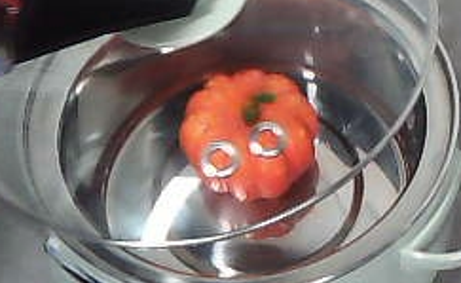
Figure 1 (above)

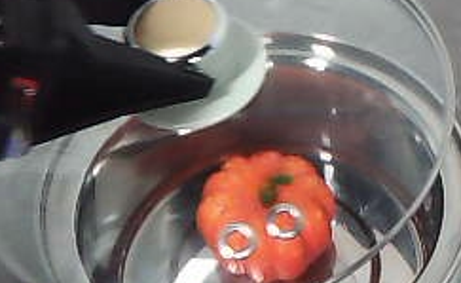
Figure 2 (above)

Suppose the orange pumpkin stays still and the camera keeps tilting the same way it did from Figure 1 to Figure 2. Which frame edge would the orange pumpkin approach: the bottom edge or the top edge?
the bottom edge
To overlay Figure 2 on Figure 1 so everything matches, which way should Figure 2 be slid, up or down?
up
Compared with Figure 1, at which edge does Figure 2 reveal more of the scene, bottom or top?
top
